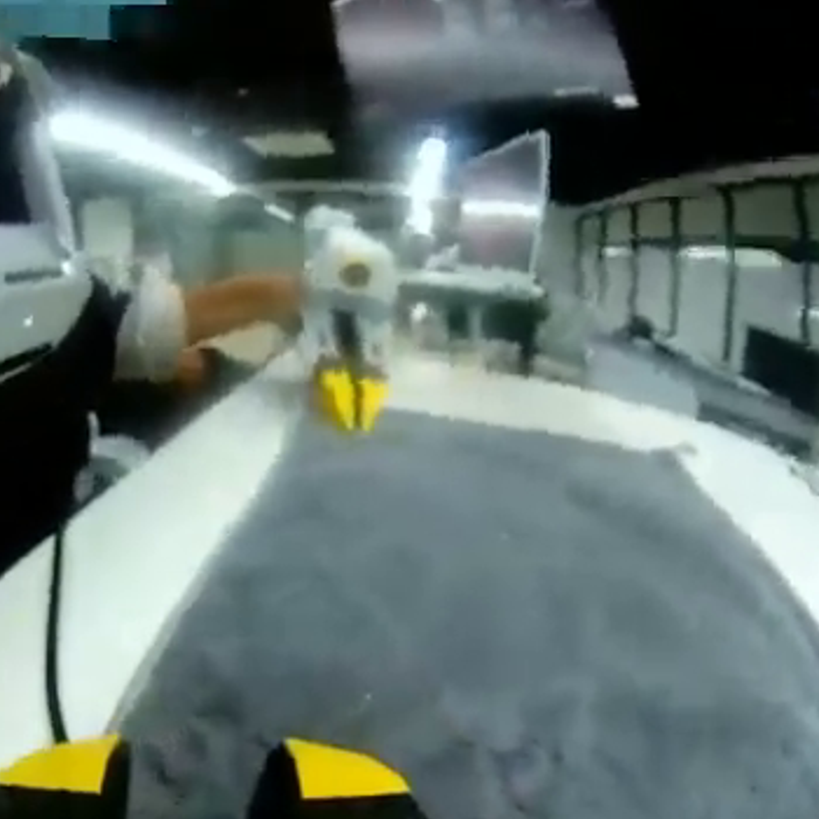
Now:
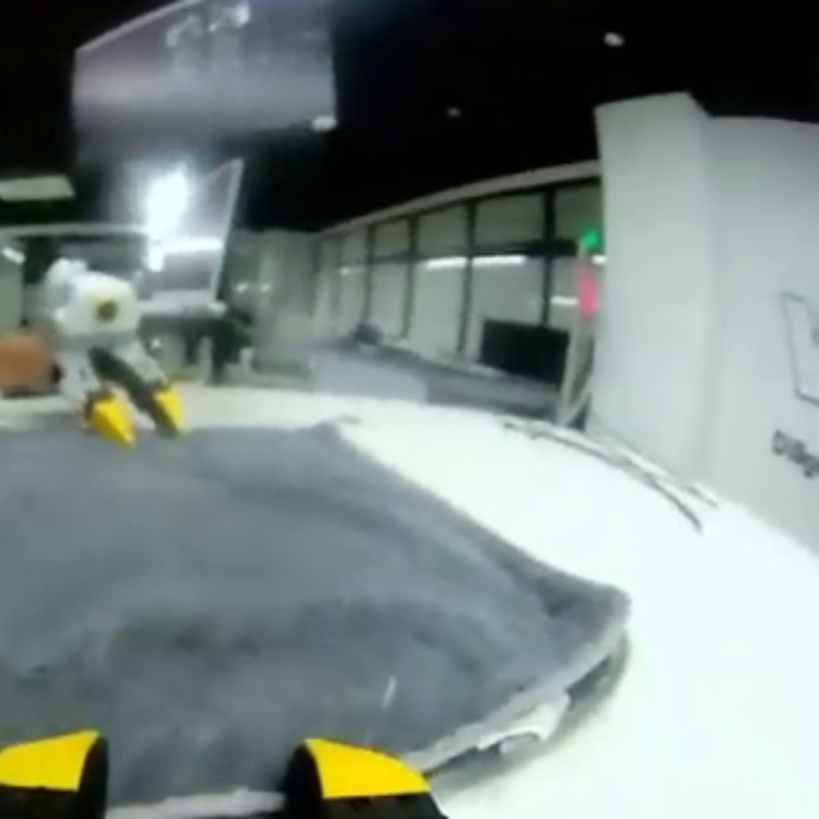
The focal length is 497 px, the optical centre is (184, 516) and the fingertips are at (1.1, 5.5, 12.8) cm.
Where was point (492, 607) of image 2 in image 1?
[816, 718]
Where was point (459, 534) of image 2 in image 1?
[796, 621]
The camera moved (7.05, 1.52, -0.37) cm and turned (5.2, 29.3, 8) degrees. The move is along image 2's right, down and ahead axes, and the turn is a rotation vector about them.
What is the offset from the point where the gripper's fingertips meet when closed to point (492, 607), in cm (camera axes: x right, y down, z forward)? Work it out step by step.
Match in image 1: (816, 718)
Lens distortion: too large to triangulate
Depth by eye ≈ 17.0 cm
Right of the camera ≈ 12.4 cm
Down from the camera ≈ 3.7 cm
Offset = (right, down, depth) − fingertips = (12.4, 3.7, 17.0) − (1.1, 5.5, 12.8) = (11.3, -1.8, 4.2) cm
Between the fingers? no
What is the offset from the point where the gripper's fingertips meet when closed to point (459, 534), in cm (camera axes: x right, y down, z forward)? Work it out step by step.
Match in image 1: (796, 621)
Lens distortion: too large to triangulate
Depth by eye ≈ 23.3 cm
Right of the camera ≈ 14.5 cm
Down from the camera ≈ 1.0 cm
Offset = (right, down, depth) − fingertips = (14.5, 1.0, 23.3) − (1.1, 5.5, 12.8) = (13.4, -4.5, 10.5) cm
Between the fingers? no
